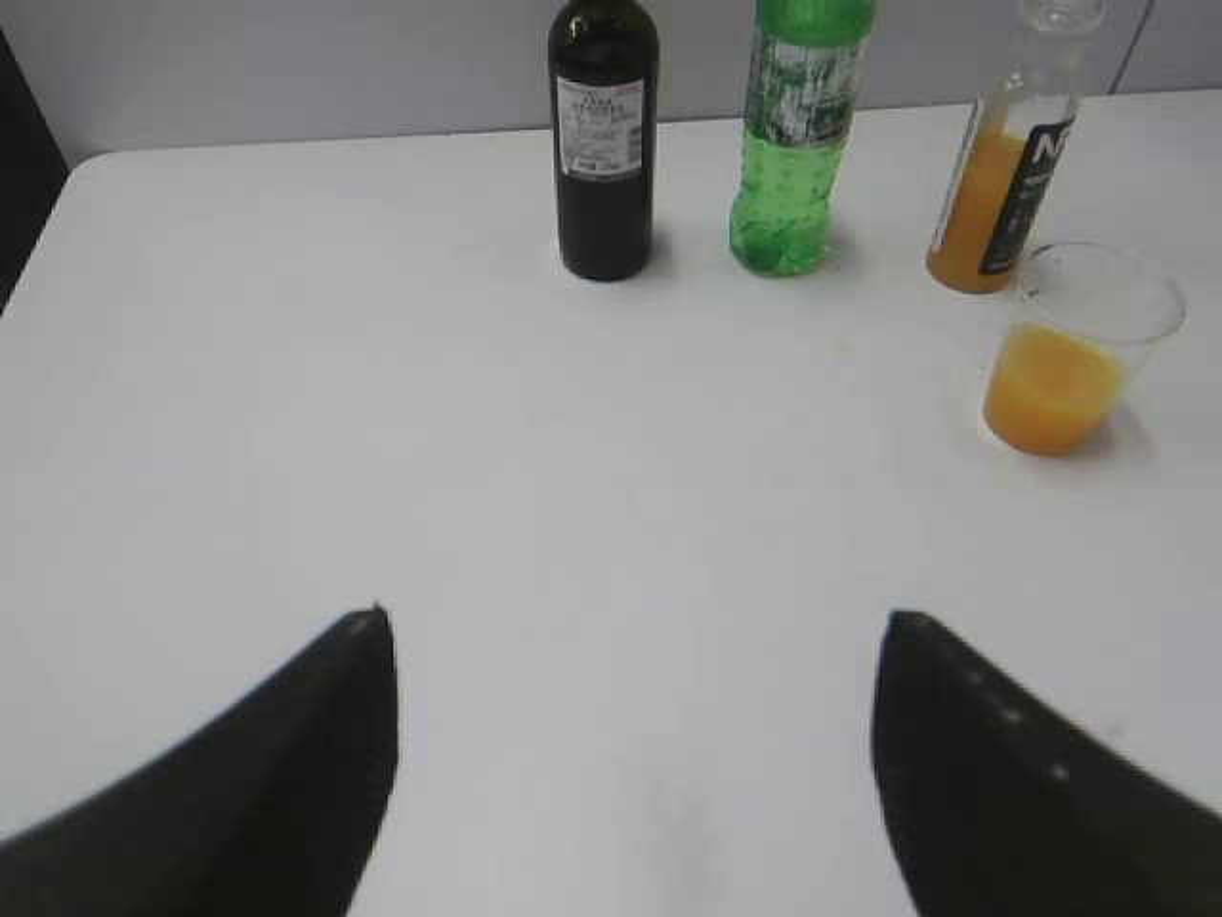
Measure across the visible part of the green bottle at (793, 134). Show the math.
Physical size ~ 5.6 cm
Endpoints: (744, 128), (844, 141)
Apparent size = sqrt((844 - 744)**2 + (141 - 128)**2) = 101 px
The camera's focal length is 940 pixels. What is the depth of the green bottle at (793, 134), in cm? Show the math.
Distance from the camera = focal length * physical size / apparent size = 940 * 5.6 / 101 = 52.1 cm
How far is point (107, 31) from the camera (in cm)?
62.1
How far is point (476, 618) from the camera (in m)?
0.421
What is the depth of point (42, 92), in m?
0.646
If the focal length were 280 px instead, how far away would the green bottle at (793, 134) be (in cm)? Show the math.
Distance from the camera = focal length * physical size / apparent size = 280 * 5.6 / 101 = 15.5 cm
